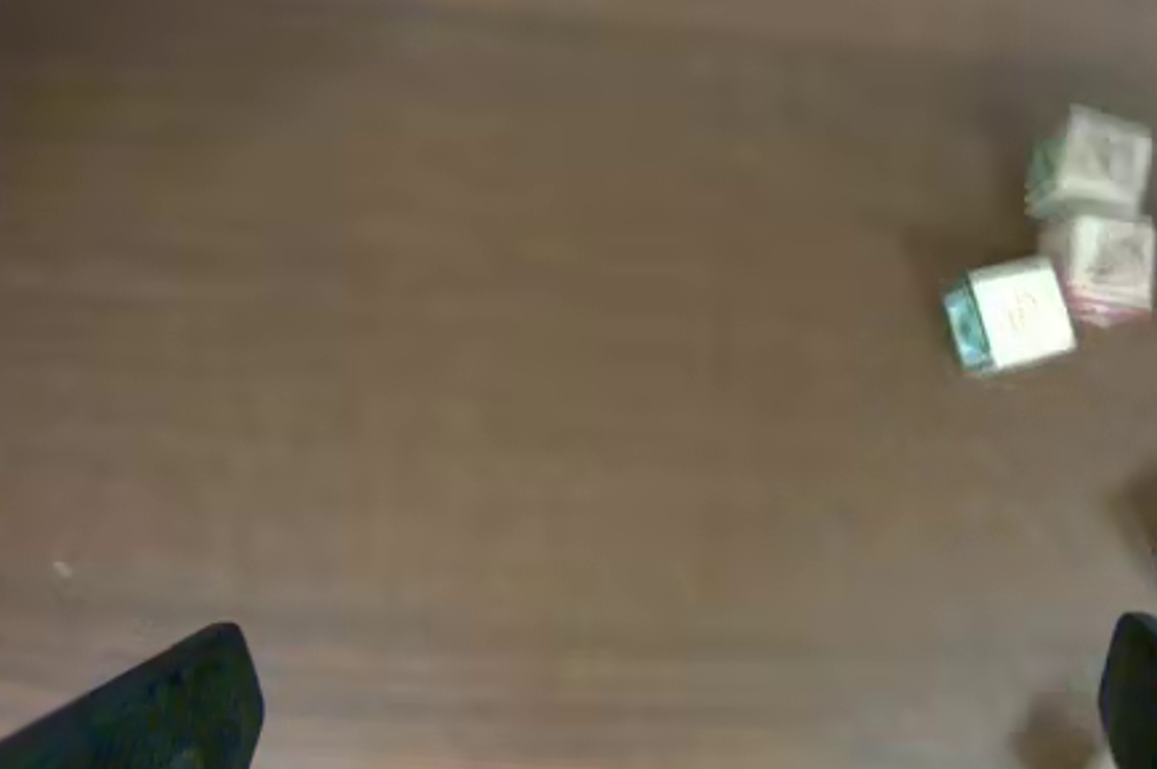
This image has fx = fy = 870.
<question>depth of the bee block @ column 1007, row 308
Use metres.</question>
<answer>0.297 metres.</answer>
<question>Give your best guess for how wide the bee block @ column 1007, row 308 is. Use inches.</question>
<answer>1.6 inches.</answer>
